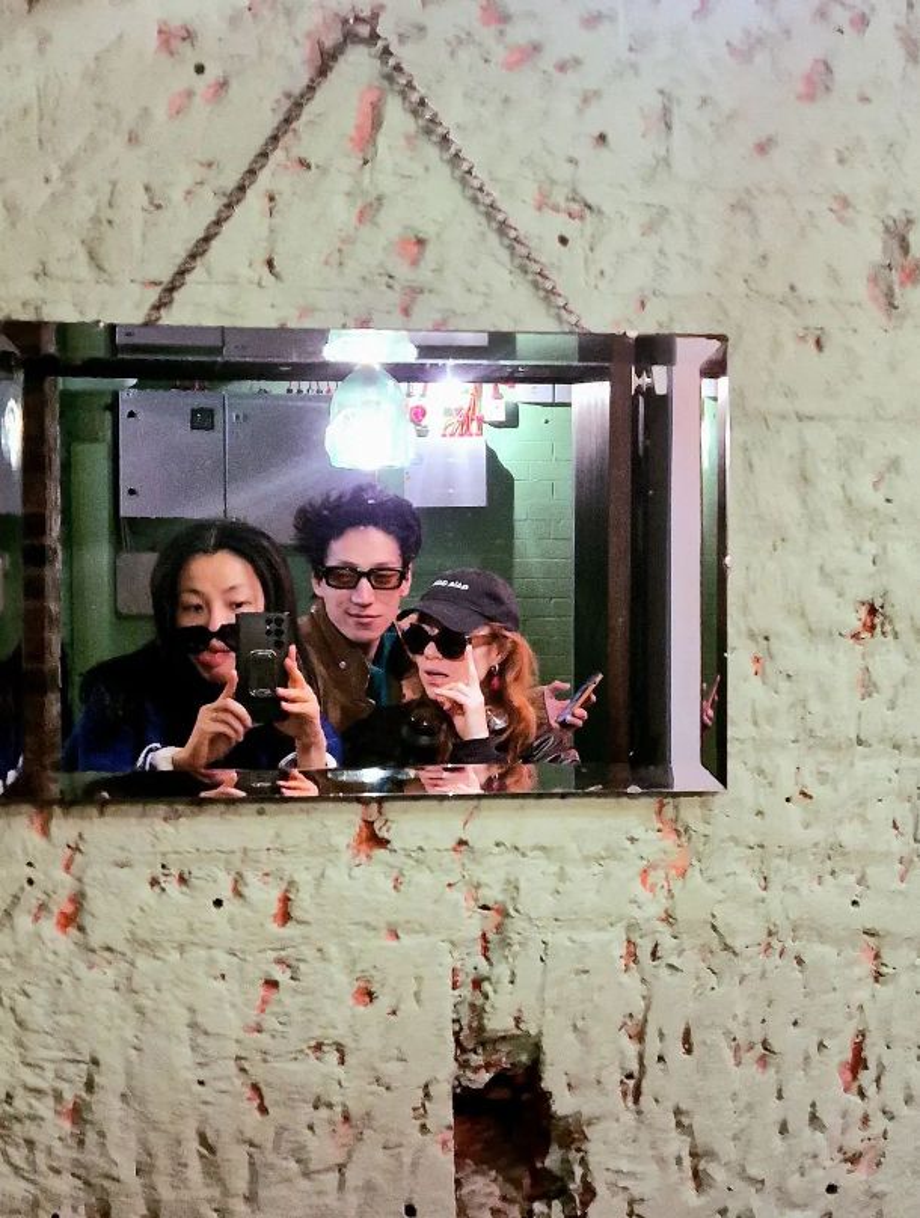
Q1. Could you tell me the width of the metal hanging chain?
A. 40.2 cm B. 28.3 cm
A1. B

